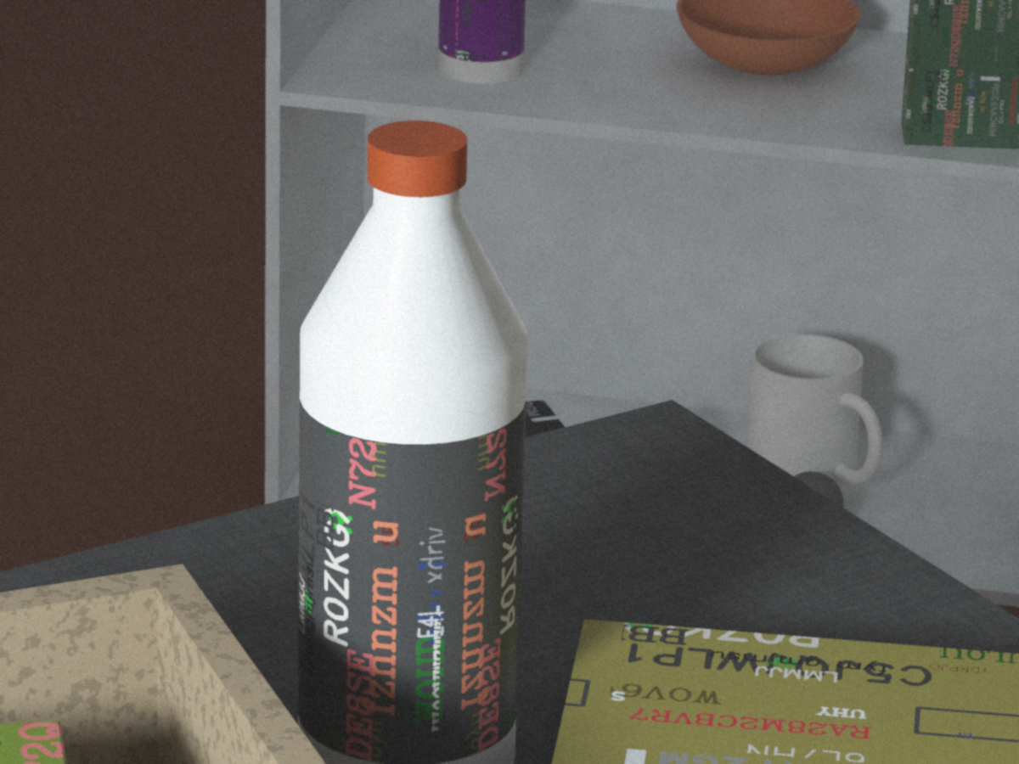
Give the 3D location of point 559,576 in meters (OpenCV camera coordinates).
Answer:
(0.017, 0.068, 1.448)

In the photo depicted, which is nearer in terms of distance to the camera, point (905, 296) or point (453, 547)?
point (453, 547)

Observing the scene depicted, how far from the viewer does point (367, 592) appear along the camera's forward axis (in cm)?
127.3

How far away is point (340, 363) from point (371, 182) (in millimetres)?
55

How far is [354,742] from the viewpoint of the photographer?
1.297 metres

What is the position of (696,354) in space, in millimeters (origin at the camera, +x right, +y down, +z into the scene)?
(134, -20, 2981)

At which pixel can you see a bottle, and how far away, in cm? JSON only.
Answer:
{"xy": [411, 477], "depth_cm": 125.5}

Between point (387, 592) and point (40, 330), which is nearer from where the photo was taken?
point (387, 592)

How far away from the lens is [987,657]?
1.352m

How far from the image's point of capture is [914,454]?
293.6cm

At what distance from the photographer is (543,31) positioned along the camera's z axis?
2.832 metres

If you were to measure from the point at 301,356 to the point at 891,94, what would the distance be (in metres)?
1.515

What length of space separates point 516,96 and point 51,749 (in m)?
1.560

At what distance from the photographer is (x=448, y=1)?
2.724m

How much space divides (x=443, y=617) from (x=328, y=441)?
66 millimetres

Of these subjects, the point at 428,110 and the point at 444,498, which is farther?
the point at 428,110

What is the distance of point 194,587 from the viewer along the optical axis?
1272 mm

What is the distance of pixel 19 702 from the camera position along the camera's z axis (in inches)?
49.93
